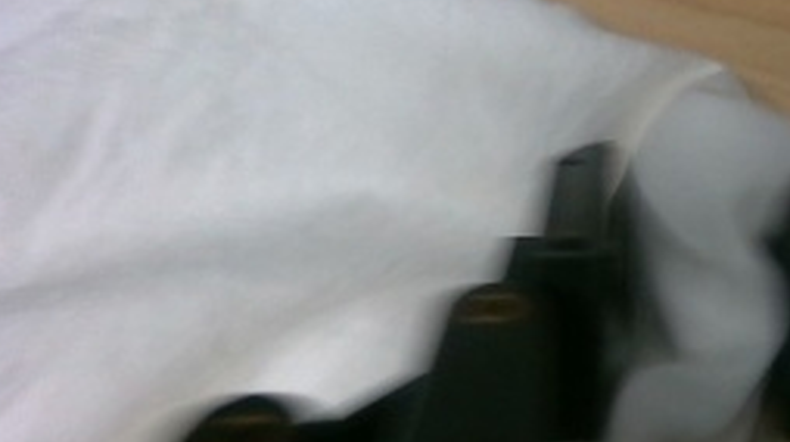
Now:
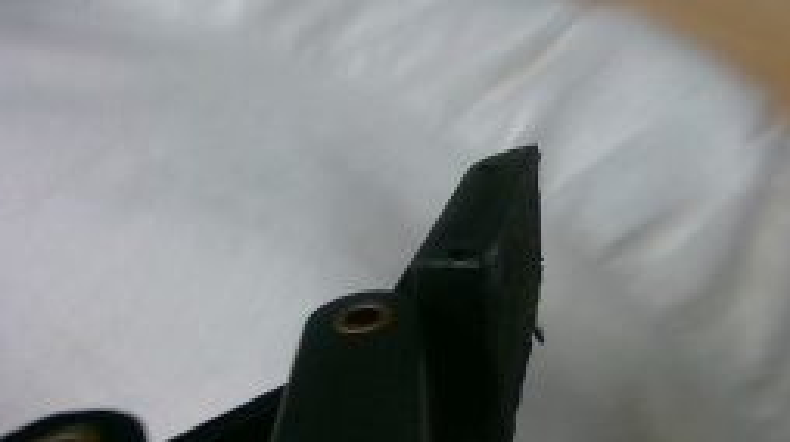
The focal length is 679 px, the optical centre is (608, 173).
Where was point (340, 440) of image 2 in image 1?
on the gripper
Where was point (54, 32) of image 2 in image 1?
out of view
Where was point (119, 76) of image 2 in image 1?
out of view
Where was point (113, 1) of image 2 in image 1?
out of view
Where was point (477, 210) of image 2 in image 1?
on the gripper
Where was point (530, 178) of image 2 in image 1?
on the gripper
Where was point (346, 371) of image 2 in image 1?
on the gripper
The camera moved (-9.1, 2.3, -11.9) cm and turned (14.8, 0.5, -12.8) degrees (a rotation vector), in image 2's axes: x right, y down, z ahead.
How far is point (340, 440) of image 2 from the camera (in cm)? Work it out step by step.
Match in image 1: it moves with the camera, so can't triangulate
Depth by eye: about 5.3 cm
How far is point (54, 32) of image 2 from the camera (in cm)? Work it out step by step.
Match in image 1: out of view, so can't triangulate
Depth by eye: about 30.3 cm
